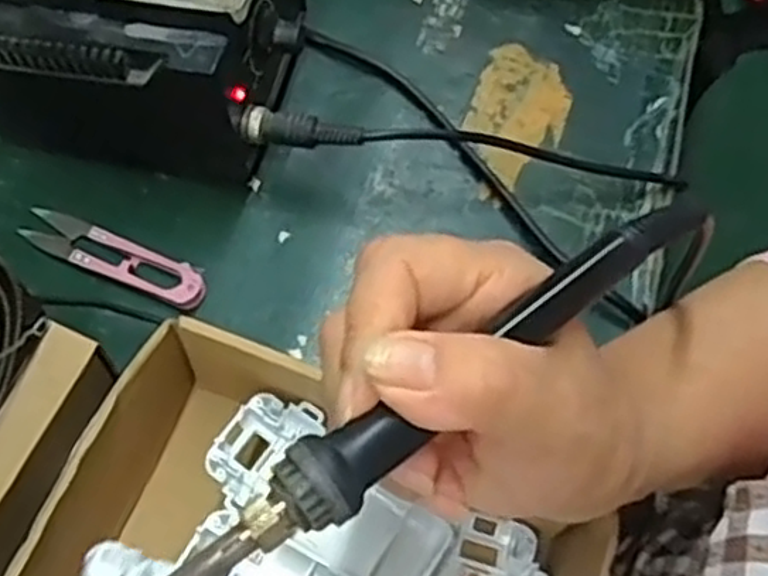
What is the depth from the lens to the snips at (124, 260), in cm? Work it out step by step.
Edge pixels: (22, 227), (201, 303)
True span parallel to the image plane ≈ 9.6 cm
Span in the image = √((201 − 22)² + (303 − 227)²) = 194 px
Focal length ≈ 890 px
Depth = focal length × true span / span in the image = 890 × 9.6 / 194 = 44.0 cm
